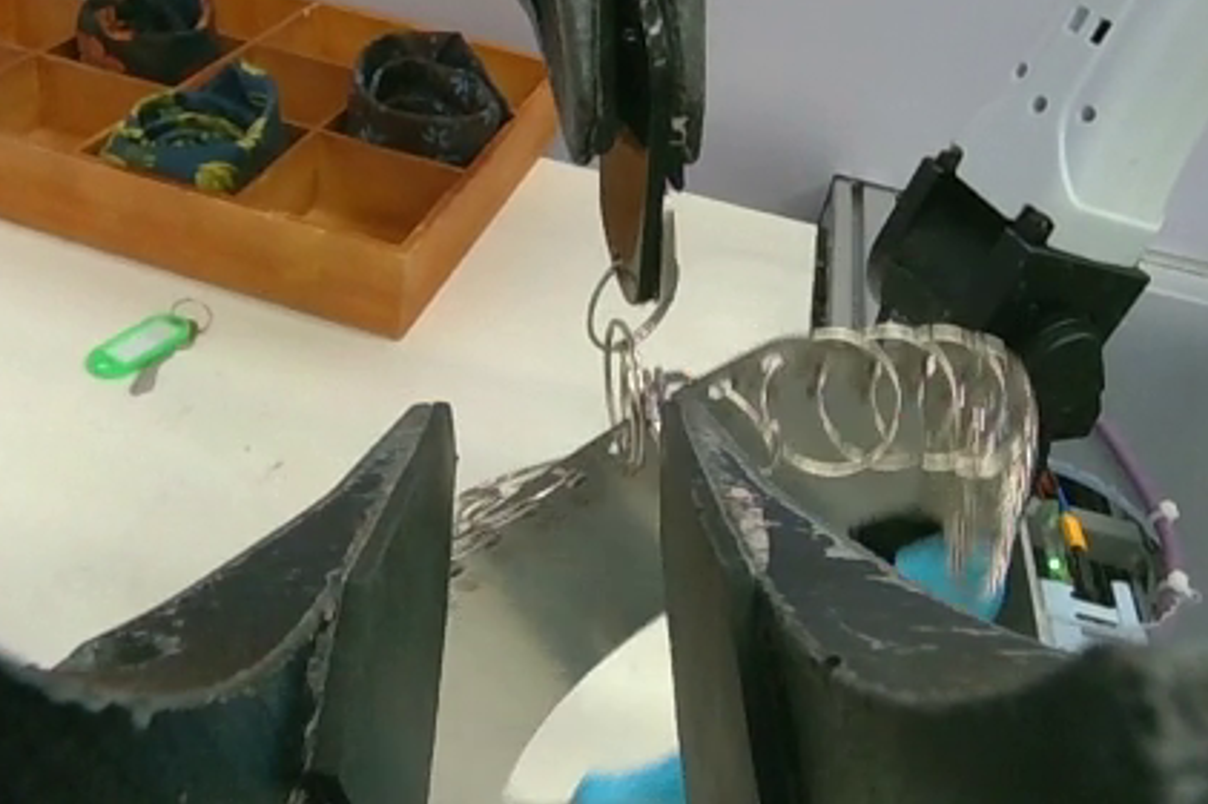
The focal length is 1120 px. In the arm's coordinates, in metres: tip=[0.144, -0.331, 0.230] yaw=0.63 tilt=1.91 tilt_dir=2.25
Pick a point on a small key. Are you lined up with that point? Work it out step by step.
Small key: at (632, 234)
Where the gripper would land if lowered straight down: below the image
Offset right in the image ≈ 0.006 m
Offset up in the image ≈ 0.009 m
Image right, in the arm's axes = (cos(yaw), sin(yaw)) = (cos(0.63), sin(0.63)) = (0.808, 0.589)
Image up, in the arm's axes = (-sin(yaw), cos(yaw)) = (-0.589, 0.808)
Move = offset right × image right + offset up × image up = 0.006 × (0.808, 0.589) + 0.009 × (-0.589, 0.808) = (0.000, 0.011) m
New position = tip + move = (0.144, -0.331) + (0.000, 0.011) = (0.144, -0.320) m
Distance to move = √(0.000² + 0.011²) = 0.011 m
Lined up (within 0.02 m)? 0.011 < 0.02, so yes
